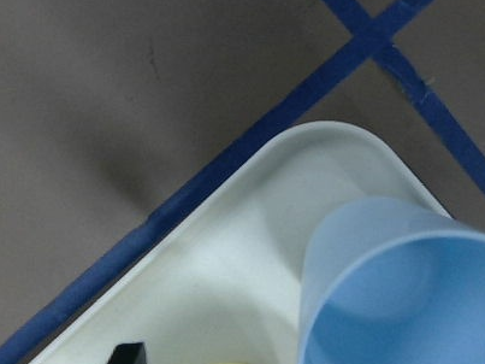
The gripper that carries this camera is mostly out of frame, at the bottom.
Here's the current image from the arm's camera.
Give the along-axis distance from the fingertip plane to the IKEA cup at column 409, row 292. [centimetres] Just the number. Answer: 6.6
How much lateral travel brings the tool tip in line with the IKEA cup at column 409, row 292 in centimetres? Answer: right: 4.4
